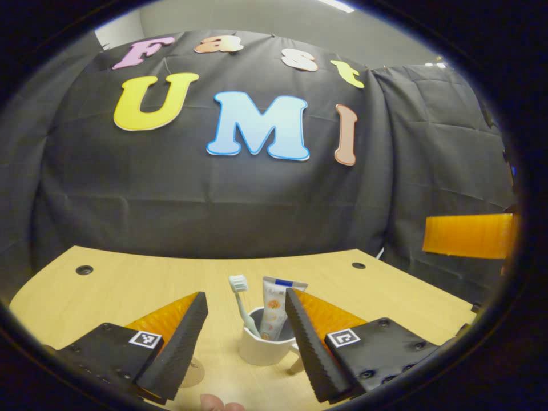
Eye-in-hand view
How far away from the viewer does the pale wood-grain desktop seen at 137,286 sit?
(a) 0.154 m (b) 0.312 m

b

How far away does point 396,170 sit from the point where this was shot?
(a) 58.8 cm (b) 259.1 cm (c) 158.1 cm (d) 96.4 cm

d

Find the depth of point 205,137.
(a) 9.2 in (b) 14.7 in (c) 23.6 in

c

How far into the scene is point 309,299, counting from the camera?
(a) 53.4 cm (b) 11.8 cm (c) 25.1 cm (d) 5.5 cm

b

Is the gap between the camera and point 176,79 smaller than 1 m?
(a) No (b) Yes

b

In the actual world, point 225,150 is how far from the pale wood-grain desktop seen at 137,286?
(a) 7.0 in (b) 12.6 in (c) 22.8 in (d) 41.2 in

c

